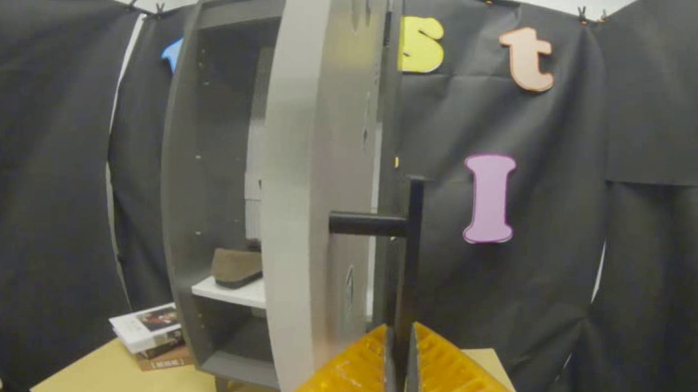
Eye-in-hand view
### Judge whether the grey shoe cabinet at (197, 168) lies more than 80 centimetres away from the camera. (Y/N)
N

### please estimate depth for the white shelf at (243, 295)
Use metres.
0.537 metres

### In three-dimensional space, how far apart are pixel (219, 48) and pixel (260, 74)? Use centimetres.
17.2 centimetres

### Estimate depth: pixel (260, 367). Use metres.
0.574 metres

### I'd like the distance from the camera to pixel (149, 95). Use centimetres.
99.0 centimetres

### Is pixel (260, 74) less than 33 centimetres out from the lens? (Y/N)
N

